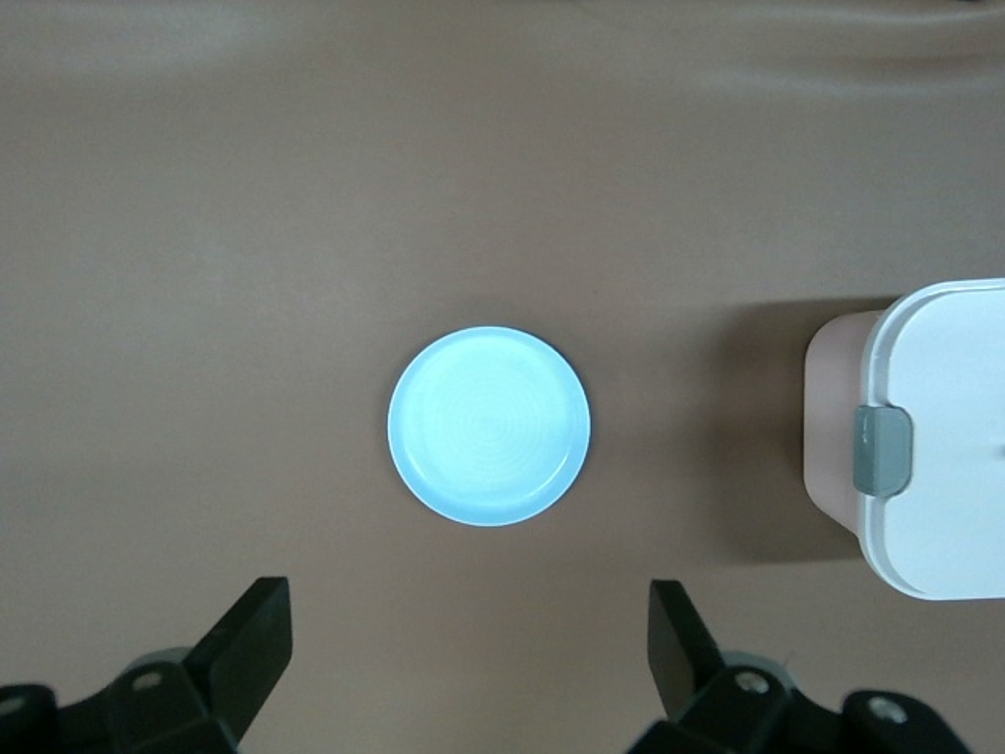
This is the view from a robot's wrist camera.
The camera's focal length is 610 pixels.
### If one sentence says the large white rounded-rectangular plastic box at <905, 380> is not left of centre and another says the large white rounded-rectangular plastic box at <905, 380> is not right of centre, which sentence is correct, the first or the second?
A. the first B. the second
A.

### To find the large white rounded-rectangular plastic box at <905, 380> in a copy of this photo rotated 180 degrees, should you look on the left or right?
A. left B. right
A.

